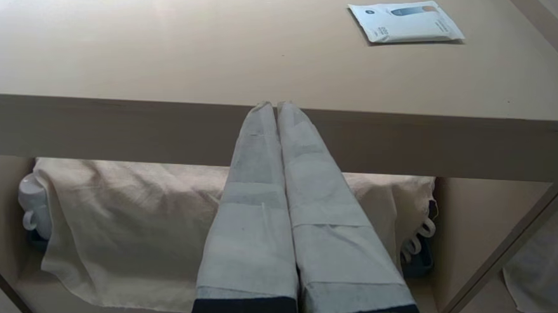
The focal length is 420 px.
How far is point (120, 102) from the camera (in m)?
0.420
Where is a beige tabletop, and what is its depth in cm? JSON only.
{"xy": [151, 52], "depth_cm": 48.1}
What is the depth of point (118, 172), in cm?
75.4
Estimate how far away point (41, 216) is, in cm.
75.2
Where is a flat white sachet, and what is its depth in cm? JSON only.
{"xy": [405, 21], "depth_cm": 53.3}
